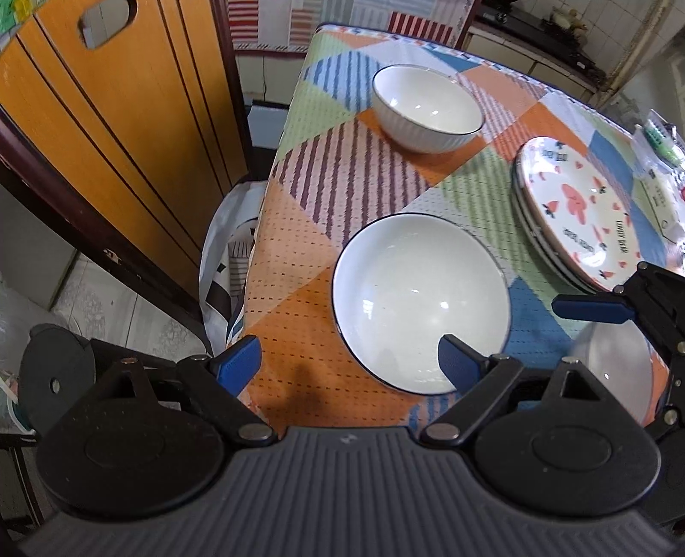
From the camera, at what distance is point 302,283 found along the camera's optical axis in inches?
9.37

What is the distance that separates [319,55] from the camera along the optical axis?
0.385 m

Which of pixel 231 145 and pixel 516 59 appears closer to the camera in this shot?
pixel 231 145

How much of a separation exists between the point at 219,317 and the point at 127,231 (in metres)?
0.215

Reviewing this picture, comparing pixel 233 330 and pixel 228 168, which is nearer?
pixel 233 330

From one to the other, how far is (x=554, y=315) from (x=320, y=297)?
0.735ft

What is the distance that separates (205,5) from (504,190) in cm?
46.6

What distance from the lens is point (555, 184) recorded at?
30.2cm

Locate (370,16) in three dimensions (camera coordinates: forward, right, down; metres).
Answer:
(0.946, 0.094, -0.942)

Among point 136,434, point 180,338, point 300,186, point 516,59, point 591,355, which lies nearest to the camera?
point 136,434

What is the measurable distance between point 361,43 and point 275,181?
0.322m

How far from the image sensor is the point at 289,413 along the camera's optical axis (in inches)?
7.68

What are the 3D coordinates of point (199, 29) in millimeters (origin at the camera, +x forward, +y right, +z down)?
(318, -203, -325)

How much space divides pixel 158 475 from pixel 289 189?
258 millimetres

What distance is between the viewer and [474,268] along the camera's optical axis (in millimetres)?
210

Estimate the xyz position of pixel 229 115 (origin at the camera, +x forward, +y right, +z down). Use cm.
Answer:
(47.6, -19.8, -25.2)

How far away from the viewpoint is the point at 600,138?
1.459 ft

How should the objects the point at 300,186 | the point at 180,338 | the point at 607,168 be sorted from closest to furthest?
the point at 300,186 → the point at 607,168 → the point at 180,338

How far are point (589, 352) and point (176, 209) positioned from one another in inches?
19.73

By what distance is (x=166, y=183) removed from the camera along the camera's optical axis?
14.58 inches

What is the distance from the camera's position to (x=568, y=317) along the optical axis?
0.565ft

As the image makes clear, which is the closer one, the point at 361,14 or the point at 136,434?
the point at 136,434

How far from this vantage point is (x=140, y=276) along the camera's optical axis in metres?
0.306
